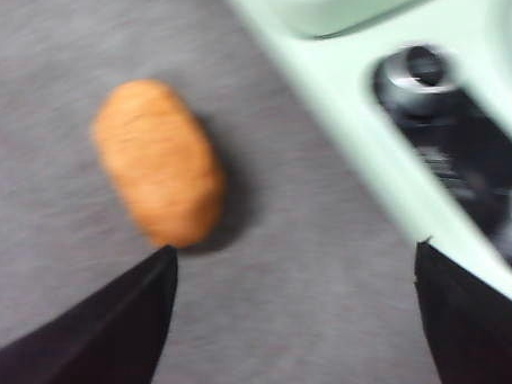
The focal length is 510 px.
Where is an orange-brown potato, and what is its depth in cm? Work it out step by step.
Pixel: (158, 160)
Edge pixels: (118, 85), (203, 239)
Span in the image = sqrt((203 - 118)**2 + (239 - 85)**2) = 176 px
Real span ~ 9.4 cm
Depth = focal length * real span / span in the image = 510 * 9.4 / 176 = 27.2 cm
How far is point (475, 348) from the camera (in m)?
0.09
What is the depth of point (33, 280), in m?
0.26
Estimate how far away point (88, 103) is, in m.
0.32
